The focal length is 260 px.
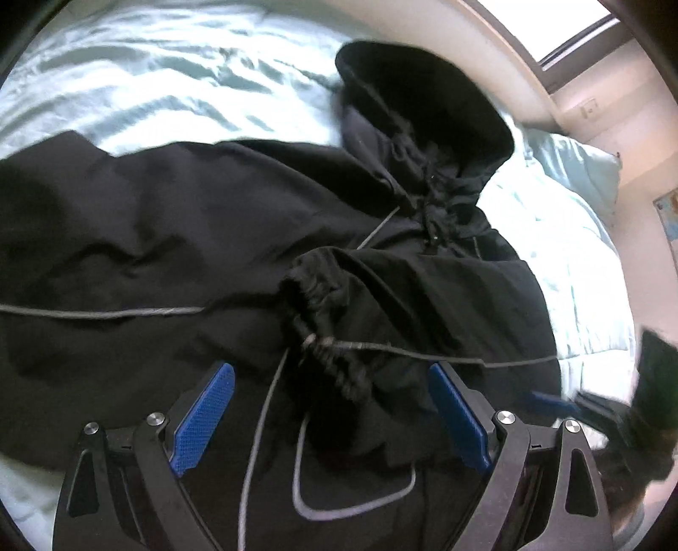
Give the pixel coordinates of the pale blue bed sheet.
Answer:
[139, 88]

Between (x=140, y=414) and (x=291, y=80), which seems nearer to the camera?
(x=140, y=414)

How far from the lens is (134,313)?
4.18 inches

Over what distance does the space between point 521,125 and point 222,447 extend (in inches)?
35.97

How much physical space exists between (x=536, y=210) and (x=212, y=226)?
0.653 metres

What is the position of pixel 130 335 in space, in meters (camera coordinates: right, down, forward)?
(-0.104, 0.024, 0.102)

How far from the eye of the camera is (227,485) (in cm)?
10.2

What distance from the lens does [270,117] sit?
19.4cm

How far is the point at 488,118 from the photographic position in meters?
0.241

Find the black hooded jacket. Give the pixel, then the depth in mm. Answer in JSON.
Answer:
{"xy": [177, 237], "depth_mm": 127}

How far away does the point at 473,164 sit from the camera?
0.274m

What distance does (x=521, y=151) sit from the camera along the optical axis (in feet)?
1.580

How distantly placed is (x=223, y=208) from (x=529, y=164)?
2.506 ft

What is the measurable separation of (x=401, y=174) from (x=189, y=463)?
0.250m

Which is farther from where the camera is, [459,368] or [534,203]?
[534,203]

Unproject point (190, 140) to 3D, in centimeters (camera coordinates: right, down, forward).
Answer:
(-11.0, -11.3, 15.3)

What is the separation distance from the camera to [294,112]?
0.210m

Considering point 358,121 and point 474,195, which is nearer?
point 358,121

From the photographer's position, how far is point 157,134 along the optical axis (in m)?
0.140
